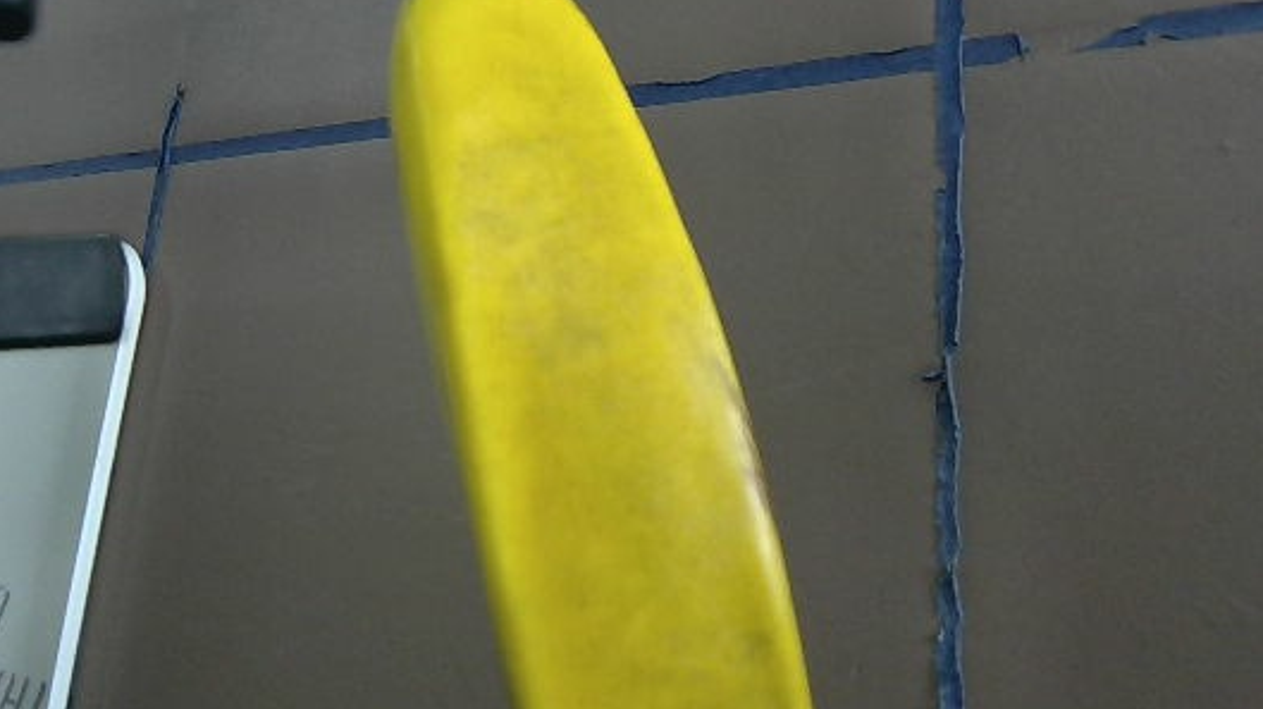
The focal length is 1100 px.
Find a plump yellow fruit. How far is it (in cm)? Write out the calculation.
Position in the image: (641, 597)
Opposite edges: (454, 418), (729, 356)
Size in pixels = √((729 - 454)² + (418 - 356)²) = 282 px
Real size ≈ 3.2 cm
Depth = focal length · real size / size in pixels = 1100 · 3.2 / 282 = 12.5 cm
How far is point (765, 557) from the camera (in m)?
0.12
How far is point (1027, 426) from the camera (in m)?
0.34
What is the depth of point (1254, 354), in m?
0.32
